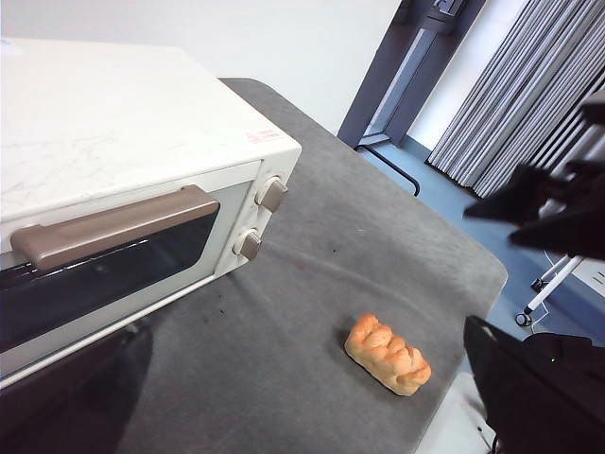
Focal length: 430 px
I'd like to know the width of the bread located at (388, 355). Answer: about 0.058 m
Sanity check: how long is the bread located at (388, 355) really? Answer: about 0.104 m
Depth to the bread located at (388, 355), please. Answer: about 0.510 m
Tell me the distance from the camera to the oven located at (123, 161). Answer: about 0.299 m
